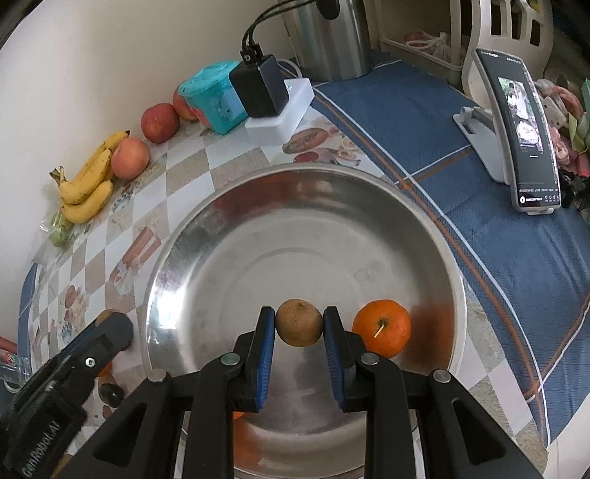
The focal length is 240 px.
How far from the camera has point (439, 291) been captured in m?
0.126

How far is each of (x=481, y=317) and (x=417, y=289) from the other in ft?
0.188

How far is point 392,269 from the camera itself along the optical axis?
0.160m

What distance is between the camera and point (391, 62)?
12.25 inches

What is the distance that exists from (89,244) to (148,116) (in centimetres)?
24.1

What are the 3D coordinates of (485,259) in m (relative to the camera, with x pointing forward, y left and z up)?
(0.143, -0.148, -0.013)

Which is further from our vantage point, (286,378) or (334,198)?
(334,198)

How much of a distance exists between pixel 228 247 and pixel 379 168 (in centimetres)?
15.6

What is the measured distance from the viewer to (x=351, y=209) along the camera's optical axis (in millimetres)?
182

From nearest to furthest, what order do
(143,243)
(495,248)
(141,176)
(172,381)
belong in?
(172,381) < (495,248) < (143,243) < (141,176)

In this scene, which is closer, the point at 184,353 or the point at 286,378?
the point at 286,378

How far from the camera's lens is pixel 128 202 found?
0.301 m

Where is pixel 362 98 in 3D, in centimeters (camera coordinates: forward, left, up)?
(26.8, -8.7, 18.7)

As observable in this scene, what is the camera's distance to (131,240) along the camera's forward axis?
10.20 inches

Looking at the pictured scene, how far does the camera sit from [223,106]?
0.267 m

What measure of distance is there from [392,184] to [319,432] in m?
0.204

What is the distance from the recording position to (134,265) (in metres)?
0.238

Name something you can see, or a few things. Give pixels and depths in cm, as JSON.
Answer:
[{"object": "orange", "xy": [382, 332], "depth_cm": 11.9}, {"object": "stand", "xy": [483, 147], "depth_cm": 18.5}, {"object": "bowl", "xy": [235, 218], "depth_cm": 20.8}]
